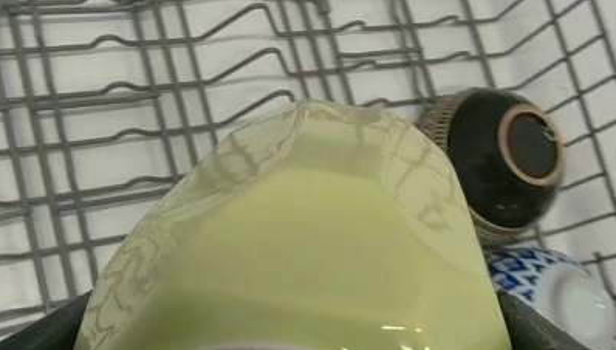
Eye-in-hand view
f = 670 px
Looking at point (479, 2) and point (25, 70), the camera sits closer to point (25, 70).
A straight line from point (25, 70) to point (479, 2) would be 34.0 centimetres long.
A string stretched from point (154, 171) to point (361, 89) would measure 15.9 centimetres.
Relative to the camera, point (472, 250) sits at a depth of 11.6 centimetres.
The picture puts point (316, 253) at a depth of 9.4 centimetres.
